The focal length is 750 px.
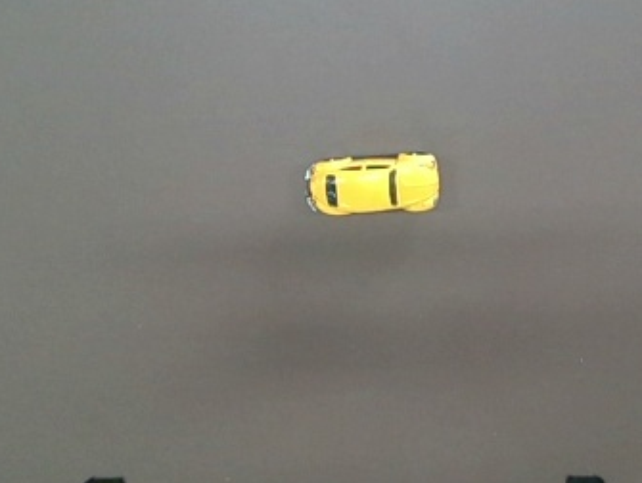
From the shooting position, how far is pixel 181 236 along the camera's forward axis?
0.657 m

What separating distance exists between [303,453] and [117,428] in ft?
0.565

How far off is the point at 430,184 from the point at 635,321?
0.737 ft

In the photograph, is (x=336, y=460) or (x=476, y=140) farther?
(x=336, y=460)

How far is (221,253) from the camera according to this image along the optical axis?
65.7 cm

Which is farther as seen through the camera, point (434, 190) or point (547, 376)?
point (547, 376)

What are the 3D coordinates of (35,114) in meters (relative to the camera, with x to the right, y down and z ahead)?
(-0.237, -0.107, 0.642)

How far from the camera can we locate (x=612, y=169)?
0.601 meters

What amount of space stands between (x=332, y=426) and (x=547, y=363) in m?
0.203

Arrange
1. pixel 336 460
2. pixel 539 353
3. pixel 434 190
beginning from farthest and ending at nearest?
1. pixel 336 460
2. pixel 539 353
3. pixel 434 190

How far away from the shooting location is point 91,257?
67.0 cm

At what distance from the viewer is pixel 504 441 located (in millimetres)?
675

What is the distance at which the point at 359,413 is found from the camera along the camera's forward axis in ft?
2.238

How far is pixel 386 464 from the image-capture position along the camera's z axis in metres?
0.693

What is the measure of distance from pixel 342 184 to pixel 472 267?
0.138 meters

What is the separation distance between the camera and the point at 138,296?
675 millimetres

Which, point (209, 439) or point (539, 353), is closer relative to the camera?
point (539, 353)

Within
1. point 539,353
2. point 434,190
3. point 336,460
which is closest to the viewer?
point 434,190

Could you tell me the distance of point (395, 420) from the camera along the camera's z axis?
680 mm

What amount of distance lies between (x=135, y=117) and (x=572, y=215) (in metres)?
0.377

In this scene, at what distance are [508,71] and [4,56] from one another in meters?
0.416

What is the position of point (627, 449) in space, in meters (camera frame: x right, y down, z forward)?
(0.282, 0.191, 0.664)

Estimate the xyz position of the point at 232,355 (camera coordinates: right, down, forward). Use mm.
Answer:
(-77, 101, 680)
